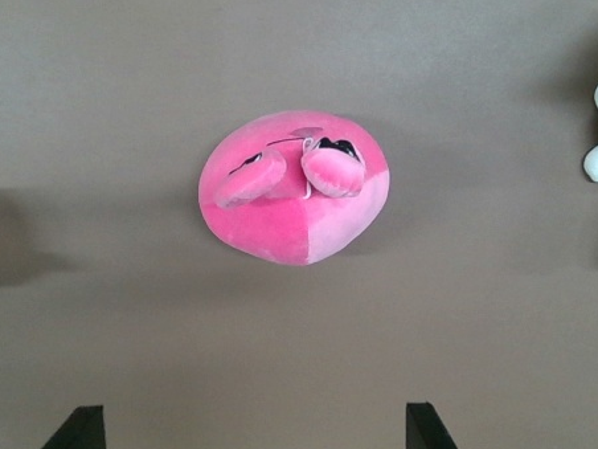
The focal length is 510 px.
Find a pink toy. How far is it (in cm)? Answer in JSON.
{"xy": [295, 187], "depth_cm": 42.5}
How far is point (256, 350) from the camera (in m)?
0.629
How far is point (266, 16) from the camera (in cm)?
54.3
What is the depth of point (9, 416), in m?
0.670
